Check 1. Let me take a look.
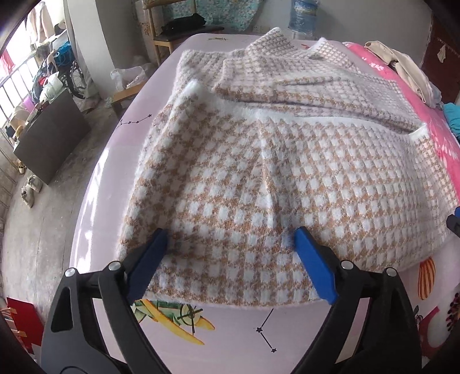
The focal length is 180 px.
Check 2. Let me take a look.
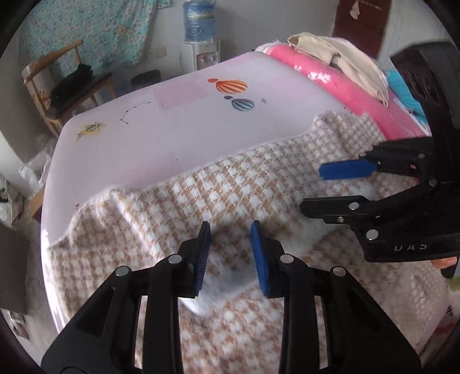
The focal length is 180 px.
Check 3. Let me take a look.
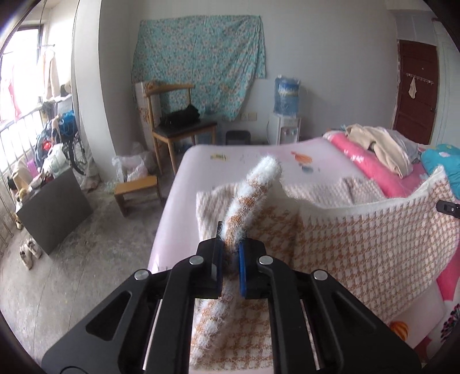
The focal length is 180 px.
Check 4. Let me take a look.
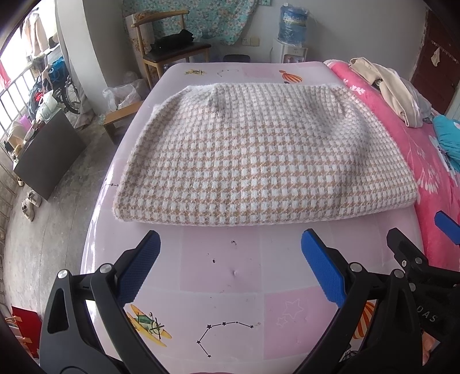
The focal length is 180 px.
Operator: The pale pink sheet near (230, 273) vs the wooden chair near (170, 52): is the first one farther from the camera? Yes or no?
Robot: no
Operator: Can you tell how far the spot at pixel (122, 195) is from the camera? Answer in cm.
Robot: 19.1
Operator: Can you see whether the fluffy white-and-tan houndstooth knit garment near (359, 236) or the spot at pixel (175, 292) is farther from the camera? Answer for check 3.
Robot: fluffy white-and-tan houndstooth knit garment near (359, 236)
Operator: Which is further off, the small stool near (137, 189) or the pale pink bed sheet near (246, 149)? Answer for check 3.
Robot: small stool
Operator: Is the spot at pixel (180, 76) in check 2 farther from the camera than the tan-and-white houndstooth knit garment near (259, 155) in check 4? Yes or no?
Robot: yes
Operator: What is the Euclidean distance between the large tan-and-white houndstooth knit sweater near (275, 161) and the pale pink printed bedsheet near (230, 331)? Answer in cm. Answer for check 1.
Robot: 13.7
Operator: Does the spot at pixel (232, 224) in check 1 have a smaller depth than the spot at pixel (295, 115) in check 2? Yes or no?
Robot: yes
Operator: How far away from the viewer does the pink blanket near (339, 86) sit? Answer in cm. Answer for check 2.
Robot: 29.9
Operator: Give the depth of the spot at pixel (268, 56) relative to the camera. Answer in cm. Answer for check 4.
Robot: 142.5
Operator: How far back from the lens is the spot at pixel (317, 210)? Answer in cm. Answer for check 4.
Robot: 18.5
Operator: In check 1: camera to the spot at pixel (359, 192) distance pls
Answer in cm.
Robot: 10.9
